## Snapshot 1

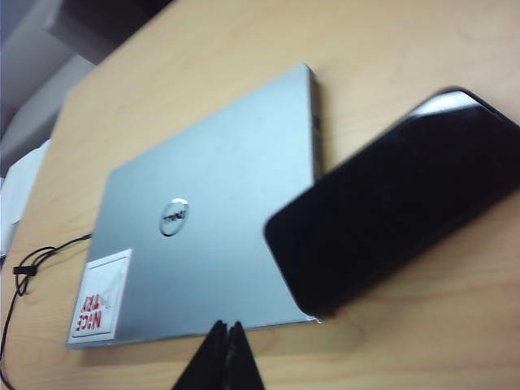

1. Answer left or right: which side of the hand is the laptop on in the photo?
left
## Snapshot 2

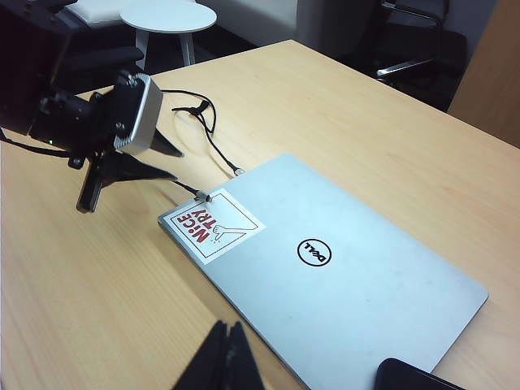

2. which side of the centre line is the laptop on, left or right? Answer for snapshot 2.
right
